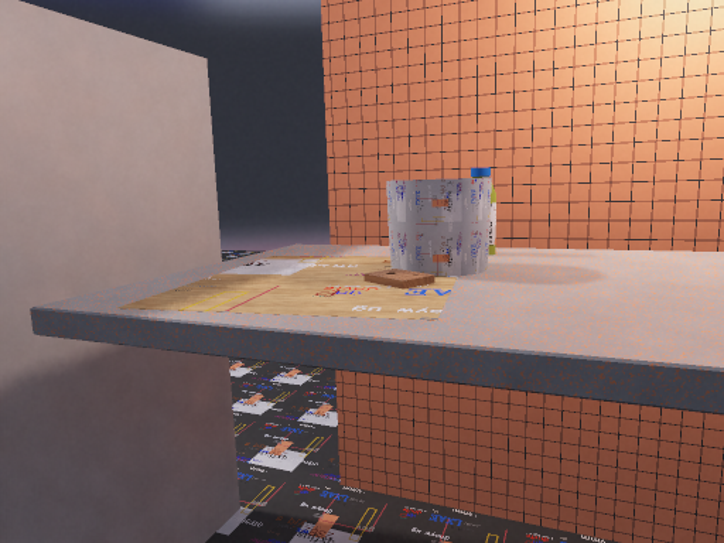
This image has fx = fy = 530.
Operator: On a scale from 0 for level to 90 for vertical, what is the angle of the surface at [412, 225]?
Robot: Around 88°
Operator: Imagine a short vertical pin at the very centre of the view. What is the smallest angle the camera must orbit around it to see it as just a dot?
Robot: Around 80°
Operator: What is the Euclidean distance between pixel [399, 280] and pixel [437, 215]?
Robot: Around 0.101 m
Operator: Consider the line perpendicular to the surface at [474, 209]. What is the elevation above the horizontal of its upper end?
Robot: Around 1°
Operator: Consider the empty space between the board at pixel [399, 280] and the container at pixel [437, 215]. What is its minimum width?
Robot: Around 0.013 m
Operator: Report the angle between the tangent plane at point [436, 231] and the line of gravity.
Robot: Around 2°
